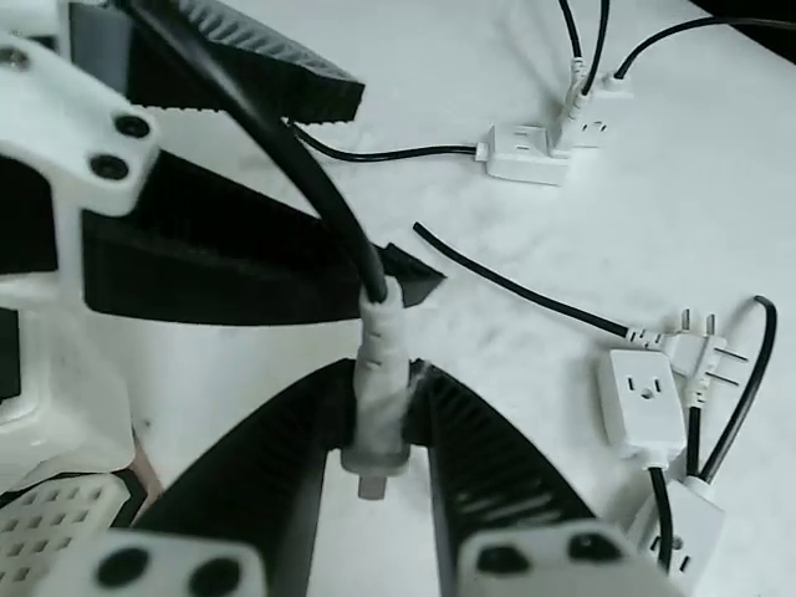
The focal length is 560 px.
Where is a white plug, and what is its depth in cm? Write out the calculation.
Location: (378, 330)
Opposite edges: (354, 374), (409, 380)
Span in pixels = √((409 - 354)² + (380 - 374)²) = 55 px
Actual span ≈ 1.2 cm
Depth = focal length · actual span / span in pixels = 560 · 1.2 / 55 = 12.2 cm
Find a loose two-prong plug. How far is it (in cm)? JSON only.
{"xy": [700, 337], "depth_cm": 26.9}
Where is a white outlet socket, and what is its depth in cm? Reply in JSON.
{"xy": [641, 399], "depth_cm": 25.4}
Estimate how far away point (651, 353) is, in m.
0.27
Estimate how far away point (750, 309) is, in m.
0.31
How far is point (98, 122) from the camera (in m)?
0.09
